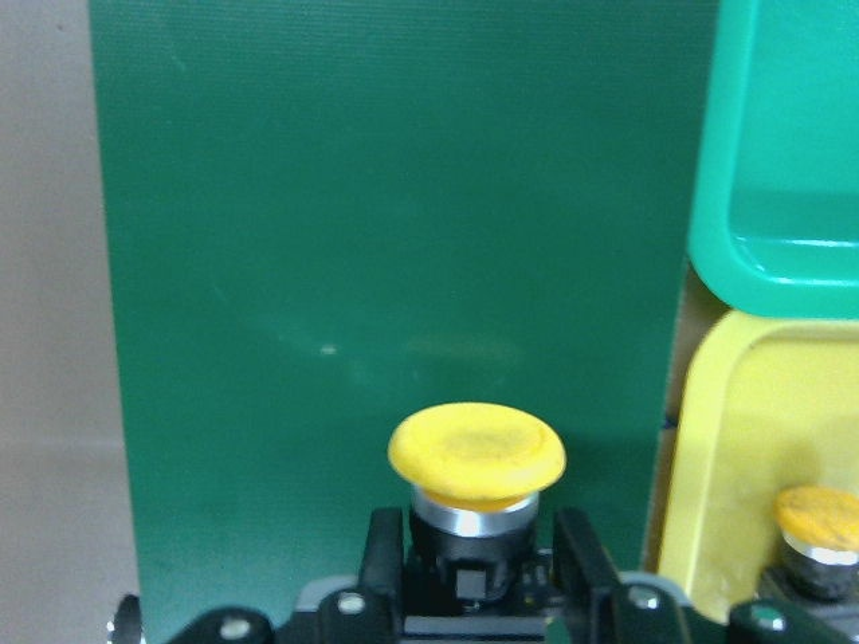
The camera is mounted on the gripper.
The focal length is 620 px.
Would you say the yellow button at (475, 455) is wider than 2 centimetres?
yep

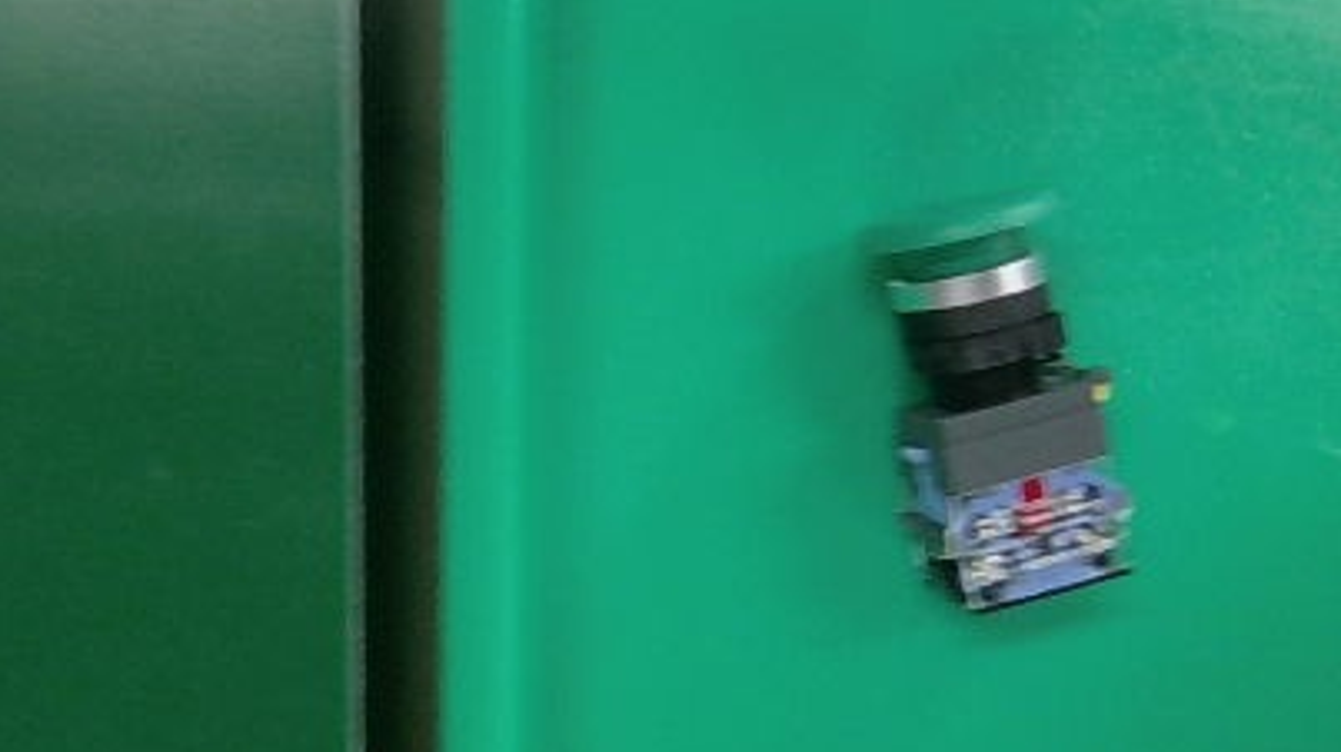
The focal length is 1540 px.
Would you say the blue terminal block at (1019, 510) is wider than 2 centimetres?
yep

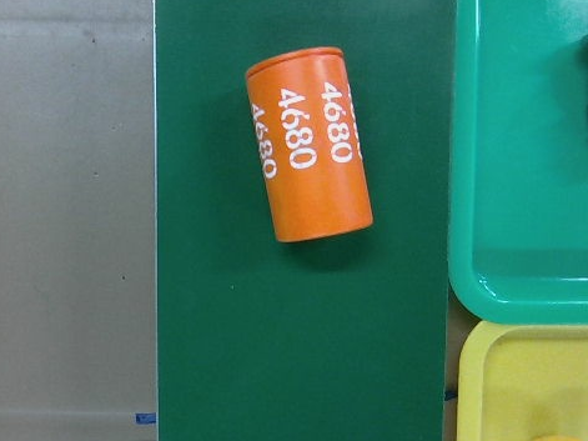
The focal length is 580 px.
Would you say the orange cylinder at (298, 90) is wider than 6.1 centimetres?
nope

